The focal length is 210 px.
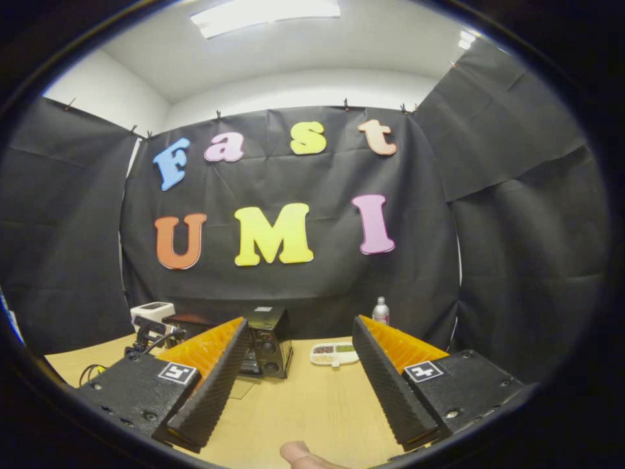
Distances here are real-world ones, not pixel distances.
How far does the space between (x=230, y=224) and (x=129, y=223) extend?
66.8cm

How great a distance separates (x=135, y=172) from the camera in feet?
2.867

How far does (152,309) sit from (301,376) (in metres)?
0.664

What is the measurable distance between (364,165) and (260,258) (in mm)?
691

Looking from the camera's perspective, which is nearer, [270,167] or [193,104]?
[270,167]

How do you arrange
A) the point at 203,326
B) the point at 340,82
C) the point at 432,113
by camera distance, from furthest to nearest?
the point at 340,82
the point at 432,113
the point at 203,326

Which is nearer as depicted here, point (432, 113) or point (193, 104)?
point (432, 113)

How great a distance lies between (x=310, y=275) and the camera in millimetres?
879

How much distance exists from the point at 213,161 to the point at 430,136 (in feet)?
3.954

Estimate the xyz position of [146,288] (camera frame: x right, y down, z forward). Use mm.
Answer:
(-889, 331, 829)

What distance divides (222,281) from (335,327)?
22.21 inches

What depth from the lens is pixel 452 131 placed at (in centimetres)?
73.7

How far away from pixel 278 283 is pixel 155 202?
32.78 inches

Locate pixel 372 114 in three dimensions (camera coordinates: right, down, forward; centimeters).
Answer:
(36.6, -80.2, 101.4)

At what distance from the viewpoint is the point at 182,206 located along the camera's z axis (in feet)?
2.968

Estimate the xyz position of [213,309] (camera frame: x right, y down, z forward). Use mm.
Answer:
(-461, 402, 848)

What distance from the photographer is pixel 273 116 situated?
0.999 meters

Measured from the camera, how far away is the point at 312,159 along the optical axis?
95.4cm

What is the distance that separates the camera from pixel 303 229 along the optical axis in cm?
91.2

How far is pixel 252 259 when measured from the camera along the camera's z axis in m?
0.893

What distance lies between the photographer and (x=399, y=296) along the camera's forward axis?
33.86 inches

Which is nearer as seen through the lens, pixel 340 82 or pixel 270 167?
pixel 270 167

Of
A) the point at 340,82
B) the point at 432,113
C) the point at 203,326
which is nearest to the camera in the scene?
the point at 203,326
